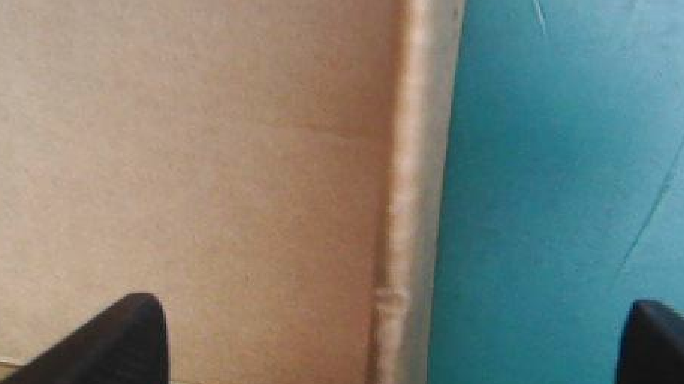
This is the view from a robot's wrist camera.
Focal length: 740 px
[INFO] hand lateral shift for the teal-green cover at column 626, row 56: 5.6 centimetres to the right
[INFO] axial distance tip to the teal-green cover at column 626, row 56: 6.9 centimetres
